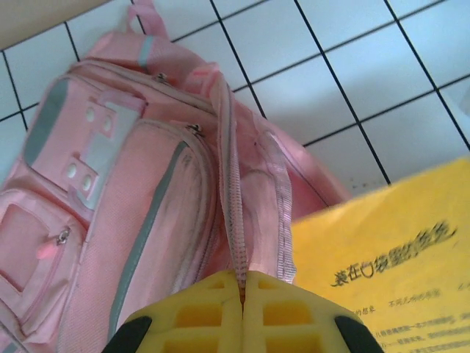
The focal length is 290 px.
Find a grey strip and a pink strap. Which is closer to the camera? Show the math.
Grey strip: at (51, 108), depth ≈ 33.2 cm
Pink strap: at (145, 16), depth ≈ 39.3 cm
Depths: 33.2 < 39.3
Closer: grey strip
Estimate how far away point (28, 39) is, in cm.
40.8
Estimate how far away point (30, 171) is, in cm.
33.2
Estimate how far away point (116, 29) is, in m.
0.395
